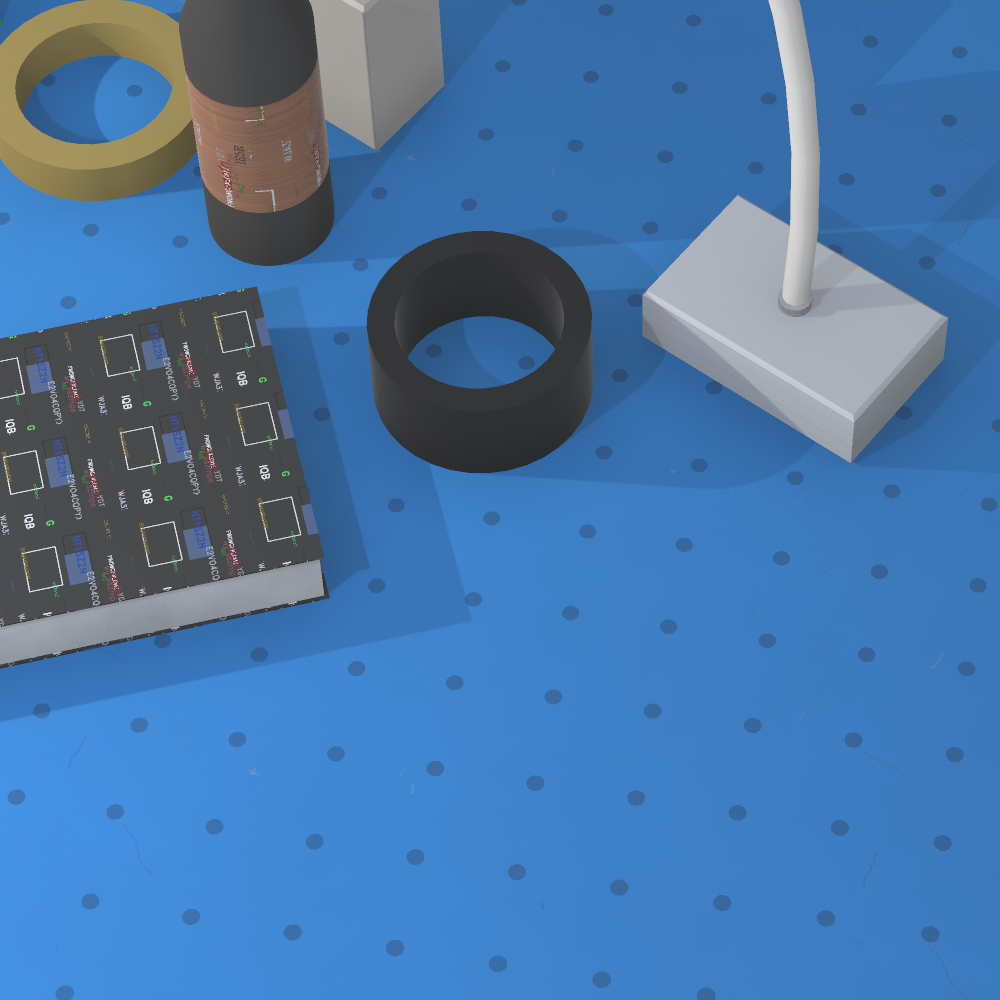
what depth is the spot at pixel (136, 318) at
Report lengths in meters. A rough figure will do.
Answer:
1.7 metres.
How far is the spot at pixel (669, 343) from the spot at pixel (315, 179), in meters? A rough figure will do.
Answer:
0.2 metres.
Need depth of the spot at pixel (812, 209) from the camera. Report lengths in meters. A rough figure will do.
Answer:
1.7 metres.
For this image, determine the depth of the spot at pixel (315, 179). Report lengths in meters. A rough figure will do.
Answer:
1.7 metres.
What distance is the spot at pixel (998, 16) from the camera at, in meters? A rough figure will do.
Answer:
1.8 metres.
